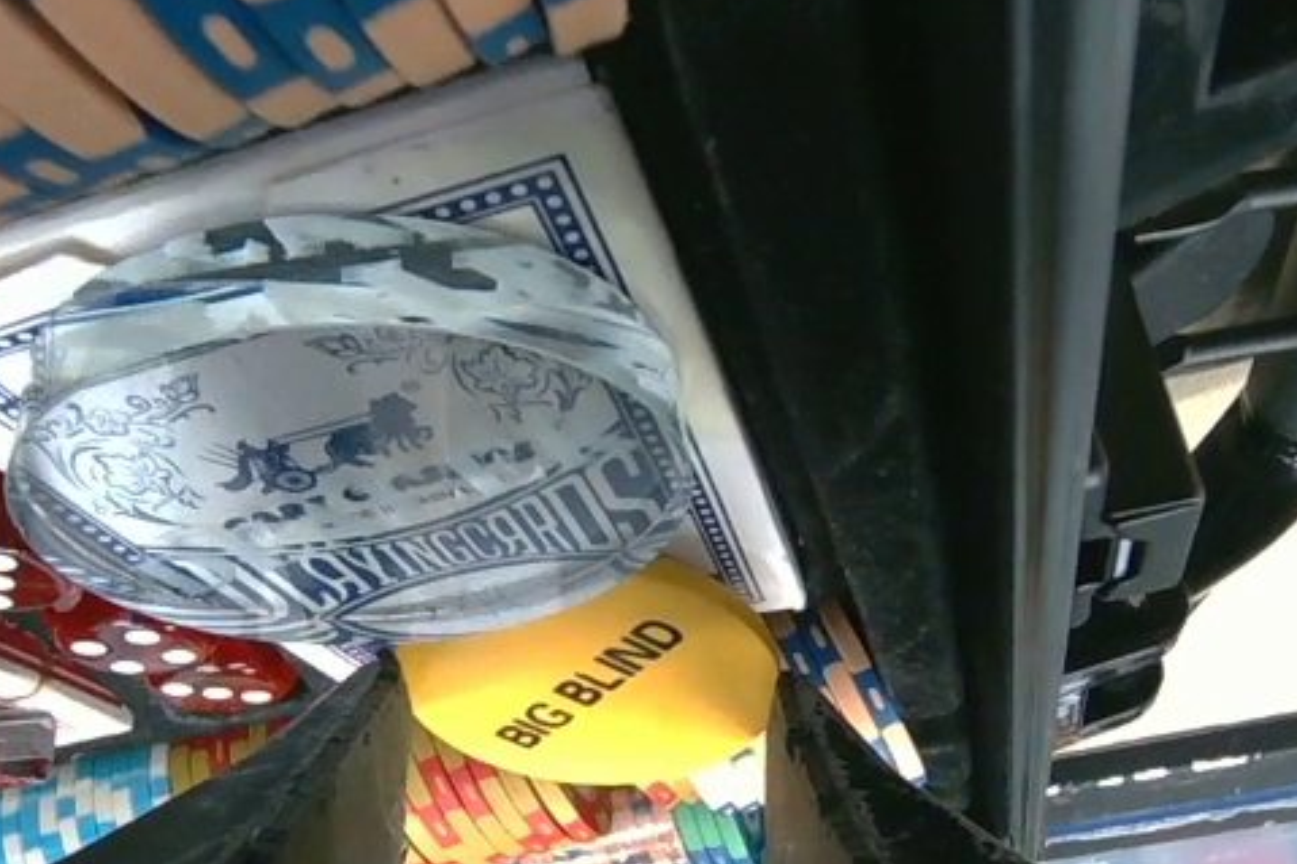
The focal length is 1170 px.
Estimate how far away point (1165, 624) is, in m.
0.14
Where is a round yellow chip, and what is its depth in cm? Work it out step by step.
Location: (616, 692)
Endpoints: (447, 742), (766, 637)
Apparent size = sqrt((766 - 447)**2 + (742 - 637)**2) = 336 px
True size ~ 4.3 cm
Depth = focal length * true size / apparent size = 1170 * 4.3 / 336 = 15.0 cm
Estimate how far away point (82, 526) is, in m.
0.10
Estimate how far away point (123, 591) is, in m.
0.11
